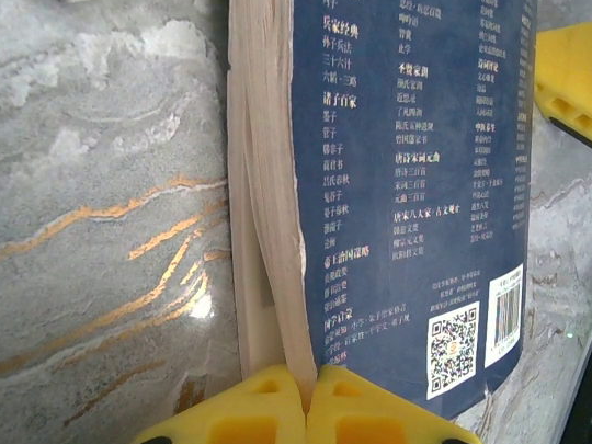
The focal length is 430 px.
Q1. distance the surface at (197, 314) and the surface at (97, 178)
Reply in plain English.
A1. My estimate is 32 millimetres.

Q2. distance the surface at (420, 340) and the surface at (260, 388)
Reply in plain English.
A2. My estimate is 53 millimetres.

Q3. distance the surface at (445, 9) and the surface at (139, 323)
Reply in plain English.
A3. My estimate is 101 millimetres.

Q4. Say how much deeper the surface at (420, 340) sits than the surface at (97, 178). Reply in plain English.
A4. Close to 43 millimetres.

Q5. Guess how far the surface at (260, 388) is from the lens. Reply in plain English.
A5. Roughly 80 millimetres.

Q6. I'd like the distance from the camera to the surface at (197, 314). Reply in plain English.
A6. Somewhere near 85 millimetres.

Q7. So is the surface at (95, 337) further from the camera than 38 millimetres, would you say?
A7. yes

